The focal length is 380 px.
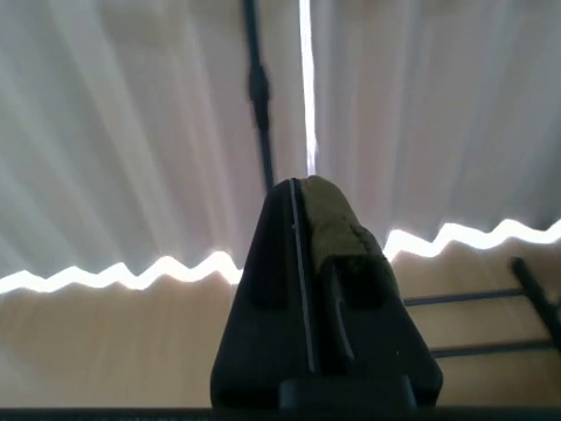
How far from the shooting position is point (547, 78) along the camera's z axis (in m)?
0.78

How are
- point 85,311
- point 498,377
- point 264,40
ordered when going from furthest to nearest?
point 85,311, point 498,377, point 264,40

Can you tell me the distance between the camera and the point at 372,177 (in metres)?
0.94

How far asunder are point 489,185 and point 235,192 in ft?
2.14

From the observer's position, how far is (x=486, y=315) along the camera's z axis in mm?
988

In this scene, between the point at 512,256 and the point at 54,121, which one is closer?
the point at 54,121

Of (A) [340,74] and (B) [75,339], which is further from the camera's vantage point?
(B) [75,339]

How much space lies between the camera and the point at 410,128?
2.791ft

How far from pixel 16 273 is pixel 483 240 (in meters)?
1.42

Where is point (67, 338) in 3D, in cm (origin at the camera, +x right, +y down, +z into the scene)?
(-59.3, 35.6, 103.2)

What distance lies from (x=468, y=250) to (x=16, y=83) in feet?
3.93

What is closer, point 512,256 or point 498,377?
point 498,377

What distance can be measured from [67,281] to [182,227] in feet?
1.49

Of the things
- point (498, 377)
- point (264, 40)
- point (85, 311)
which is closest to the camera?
point (264, 40)

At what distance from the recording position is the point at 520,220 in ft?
3.59

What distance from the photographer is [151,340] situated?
1.01 meters

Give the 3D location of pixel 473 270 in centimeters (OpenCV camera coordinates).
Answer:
(54.9, 17.1, 107.9)

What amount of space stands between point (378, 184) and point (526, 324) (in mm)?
521

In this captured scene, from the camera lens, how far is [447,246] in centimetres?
113.5

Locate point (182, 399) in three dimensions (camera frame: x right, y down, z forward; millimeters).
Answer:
(-236, 457, 905)

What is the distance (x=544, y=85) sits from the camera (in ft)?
2.59

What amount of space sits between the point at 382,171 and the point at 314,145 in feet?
0.62

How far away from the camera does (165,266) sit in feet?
3.77
